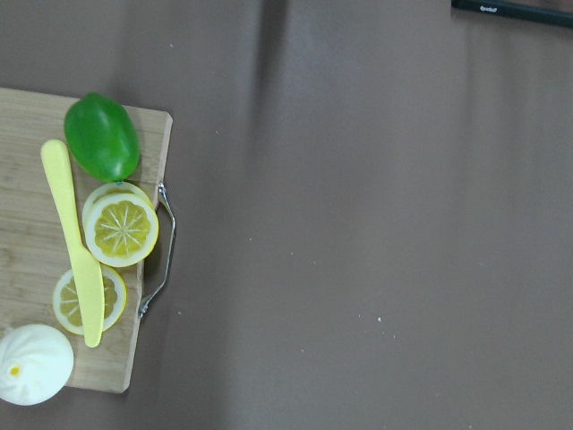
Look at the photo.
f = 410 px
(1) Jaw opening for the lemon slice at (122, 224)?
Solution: About 0.058 m.
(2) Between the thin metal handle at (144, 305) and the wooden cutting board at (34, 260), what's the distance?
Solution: About 0.098 m.
